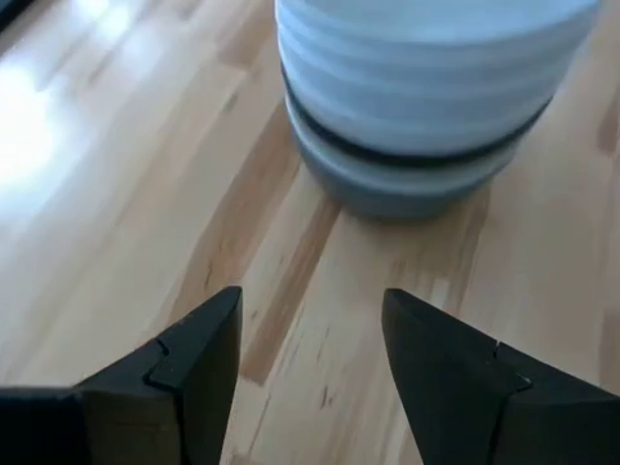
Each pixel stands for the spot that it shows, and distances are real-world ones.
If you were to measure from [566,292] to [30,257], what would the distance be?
37.1 centimetres

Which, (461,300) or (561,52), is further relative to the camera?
(461,300)

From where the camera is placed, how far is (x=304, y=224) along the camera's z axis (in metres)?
0.304

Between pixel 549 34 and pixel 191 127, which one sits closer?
pixel 549 34

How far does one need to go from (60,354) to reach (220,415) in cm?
23.7

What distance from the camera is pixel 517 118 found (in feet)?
0.673

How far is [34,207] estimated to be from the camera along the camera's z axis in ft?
1.024

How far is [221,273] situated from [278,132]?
0.128 m

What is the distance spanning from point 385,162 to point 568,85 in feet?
0.770

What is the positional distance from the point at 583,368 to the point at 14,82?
507 mm

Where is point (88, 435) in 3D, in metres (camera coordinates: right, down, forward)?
(-0.019, 0.018, 0.034)

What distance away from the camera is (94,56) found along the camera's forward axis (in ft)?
1.271

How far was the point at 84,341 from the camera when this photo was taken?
0.871 ft

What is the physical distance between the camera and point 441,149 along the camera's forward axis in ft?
0.700

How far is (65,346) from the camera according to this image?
0.865 feet

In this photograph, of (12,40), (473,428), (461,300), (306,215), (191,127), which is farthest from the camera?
(12,40)

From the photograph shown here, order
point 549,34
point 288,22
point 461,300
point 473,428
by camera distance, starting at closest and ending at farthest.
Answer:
1. point 473,428
2. point 549,34
3. point 288,22
4. point 461,300

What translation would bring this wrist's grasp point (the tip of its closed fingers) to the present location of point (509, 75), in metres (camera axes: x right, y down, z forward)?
(0.079, -0.084, 0.067)

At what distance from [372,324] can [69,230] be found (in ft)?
0.760

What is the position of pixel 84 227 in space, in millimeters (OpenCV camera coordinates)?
(-170, -3, 304)

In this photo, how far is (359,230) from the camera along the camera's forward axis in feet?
0.987

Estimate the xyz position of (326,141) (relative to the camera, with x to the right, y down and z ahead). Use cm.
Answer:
(0.8, -5.0, 23.2)

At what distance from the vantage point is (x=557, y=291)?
0.279 meters

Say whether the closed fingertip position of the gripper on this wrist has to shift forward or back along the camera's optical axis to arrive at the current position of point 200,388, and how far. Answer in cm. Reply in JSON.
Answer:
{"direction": "back", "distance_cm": 4.4}

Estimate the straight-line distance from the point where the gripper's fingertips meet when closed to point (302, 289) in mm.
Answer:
172

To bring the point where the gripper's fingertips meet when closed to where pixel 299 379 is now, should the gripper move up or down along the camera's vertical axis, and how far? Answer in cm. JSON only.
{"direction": "down", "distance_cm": 7.0}

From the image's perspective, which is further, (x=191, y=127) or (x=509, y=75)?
(x=191, y=127)
